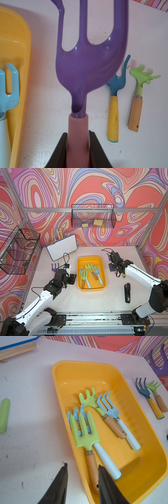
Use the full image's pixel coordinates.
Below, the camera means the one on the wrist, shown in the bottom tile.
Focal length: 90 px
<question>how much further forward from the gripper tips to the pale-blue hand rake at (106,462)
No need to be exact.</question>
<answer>0.11m</answer>
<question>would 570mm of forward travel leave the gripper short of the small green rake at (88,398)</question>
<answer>no</answer>
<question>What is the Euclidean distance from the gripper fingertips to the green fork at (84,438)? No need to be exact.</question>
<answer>0.15m</answer>
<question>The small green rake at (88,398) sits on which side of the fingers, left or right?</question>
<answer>right</answer>
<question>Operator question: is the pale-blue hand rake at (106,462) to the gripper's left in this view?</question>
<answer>no</answer>
